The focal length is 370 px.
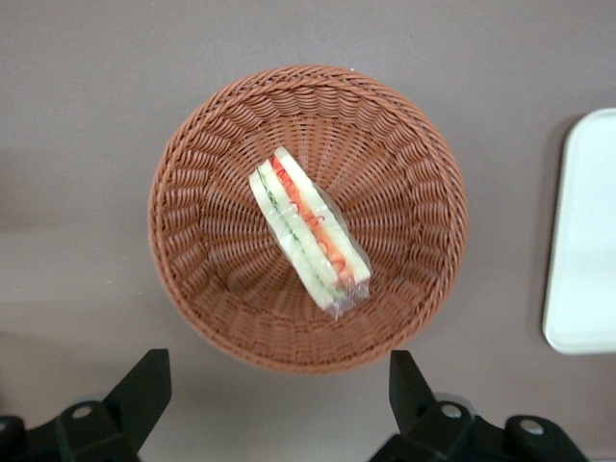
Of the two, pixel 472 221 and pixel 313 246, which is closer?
pixel 313 246

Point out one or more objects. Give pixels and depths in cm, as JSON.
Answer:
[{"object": "basket", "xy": [202, 250], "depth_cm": 38.9}, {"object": "sandwich", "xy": [308, 241], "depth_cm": 29.2}, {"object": "tray", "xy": [582, 241], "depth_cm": 40.1}]

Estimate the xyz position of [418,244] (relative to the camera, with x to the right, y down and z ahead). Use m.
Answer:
(0.110, 0.009, 0.381)

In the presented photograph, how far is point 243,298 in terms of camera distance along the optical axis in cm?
40.7

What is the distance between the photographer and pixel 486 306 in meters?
0.423

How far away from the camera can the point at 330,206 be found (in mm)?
307

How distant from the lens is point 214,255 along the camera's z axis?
1.292 feet

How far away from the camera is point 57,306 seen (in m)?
0.421

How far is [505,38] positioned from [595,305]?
0.308 metres

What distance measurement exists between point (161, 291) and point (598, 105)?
1.614 ft

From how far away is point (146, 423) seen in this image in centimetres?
12.6

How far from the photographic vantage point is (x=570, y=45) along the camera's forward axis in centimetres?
35.2

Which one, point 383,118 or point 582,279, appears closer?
point 383,118

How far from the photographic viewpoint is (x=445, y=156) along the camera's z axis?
0.320 meters

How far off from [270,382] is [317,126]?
0.985ft

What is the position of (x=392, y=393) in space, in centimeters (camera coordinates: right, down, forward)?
(3.1, 6.0, 14.1)

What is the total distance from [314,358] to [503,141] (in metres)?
0.294

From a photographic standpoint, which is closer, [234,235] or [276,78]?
[276,78]
